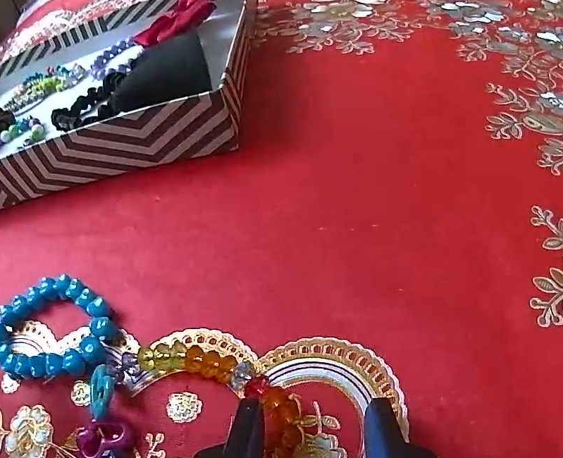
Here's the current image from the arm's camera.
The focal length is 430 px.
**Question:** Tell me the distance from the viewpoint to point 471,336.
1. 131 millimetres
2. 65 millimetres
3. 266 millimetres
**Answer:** 1

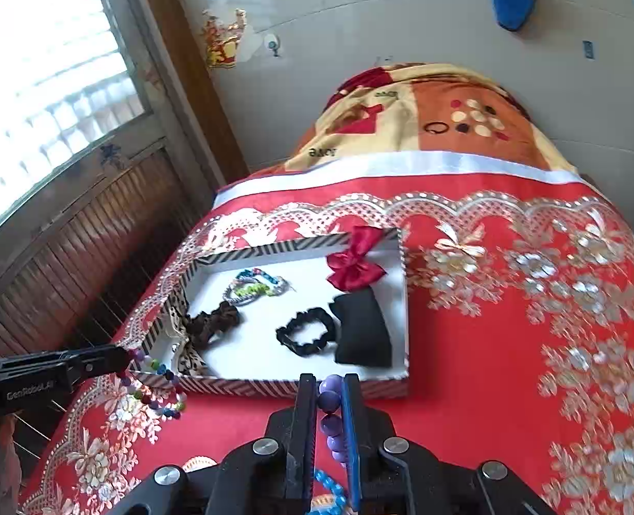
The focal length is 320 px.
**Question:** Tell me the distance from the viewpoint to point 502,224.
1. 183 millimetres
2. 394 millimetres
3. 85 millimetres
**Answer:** 2

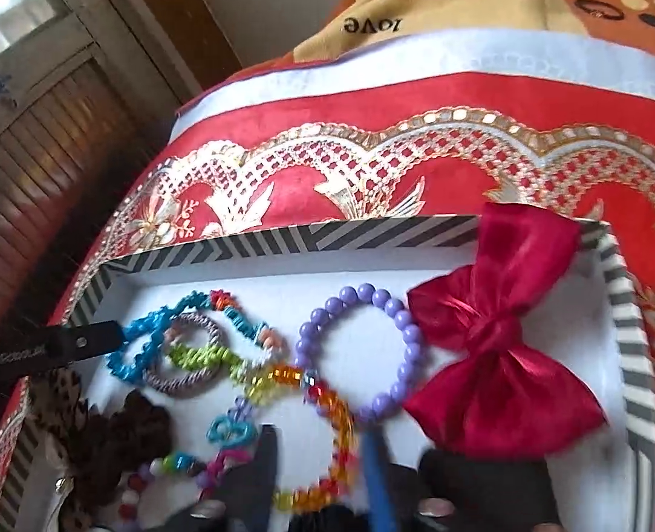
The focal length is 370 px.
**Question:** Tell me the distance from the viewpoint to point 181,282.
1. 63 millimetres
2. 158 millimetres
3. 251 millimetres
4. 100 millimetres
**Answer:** 3

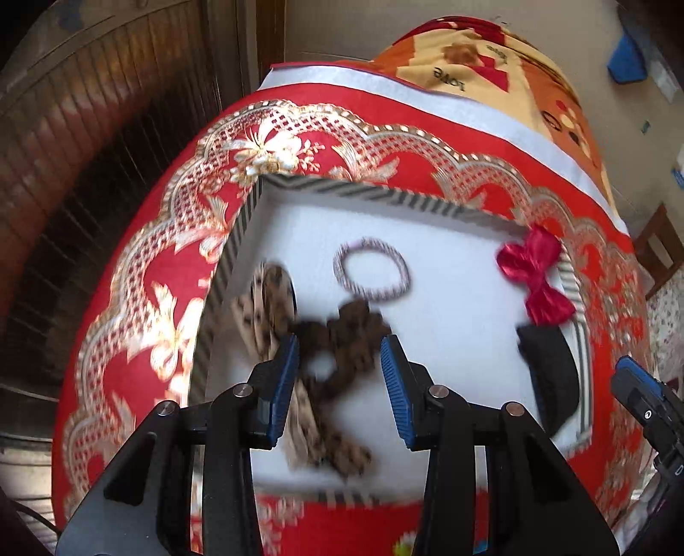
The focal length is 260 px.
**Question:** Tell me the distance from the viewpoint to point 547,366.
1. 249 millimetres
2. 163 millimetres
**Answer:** 2

